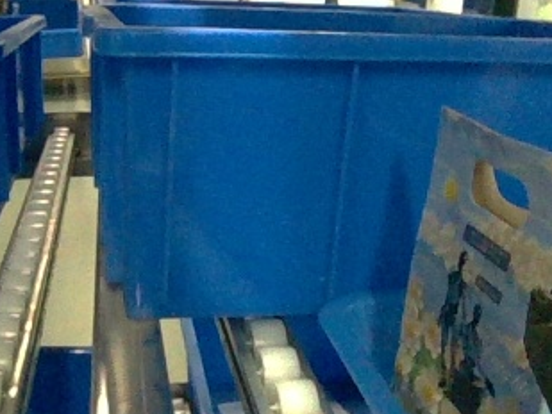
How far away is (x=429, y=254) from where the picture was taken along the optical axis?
1.183 feet

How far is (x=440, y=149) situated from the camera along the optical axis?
35.4cm

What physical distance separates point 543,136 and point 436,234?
0.452ft

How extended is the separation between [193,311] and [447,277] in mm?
157

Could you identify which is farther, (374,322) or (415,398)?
(374,322)

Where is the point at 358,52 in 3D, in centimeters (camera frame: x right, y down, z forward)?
(4.3, -8.3, 39.1)

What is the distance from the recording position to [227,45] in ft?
1.22

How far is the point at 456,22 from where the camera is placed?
0.78 metres

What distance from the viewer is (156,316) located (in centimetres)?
42.6

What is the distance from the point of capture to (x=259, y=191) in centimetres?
41.2

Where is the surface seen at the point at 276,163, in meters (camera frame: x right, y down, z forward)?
(-0.001, -0.025, 0.408)

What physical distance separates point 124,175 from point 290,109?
0.325ft

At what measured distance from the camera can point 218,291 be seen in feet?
1.41

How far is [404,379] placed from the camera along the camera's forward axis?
0.38 meters

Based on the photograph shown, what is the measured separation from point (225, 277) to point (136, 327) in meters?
0.06

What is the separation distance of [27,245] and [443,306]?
399 millimetres

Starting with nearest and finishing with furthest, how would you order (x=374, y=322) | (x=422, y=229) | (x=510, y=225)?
(x=510, y=225), (x=422, y=229), (x=374, y=322)

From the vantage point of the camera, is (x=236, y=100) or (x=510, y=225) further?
(x=236, y=100)

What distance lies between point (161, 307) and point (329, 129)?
5.58 inches

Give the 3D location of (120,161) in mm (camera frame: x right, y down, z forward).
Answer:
(-87, -25, 396)

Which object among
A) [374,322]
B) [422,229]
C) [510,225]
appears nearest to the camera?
[510,225]

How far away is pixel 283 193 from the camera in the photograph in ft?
1.37

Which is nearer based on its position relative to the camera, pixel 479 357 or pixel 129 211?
pixel 479 357
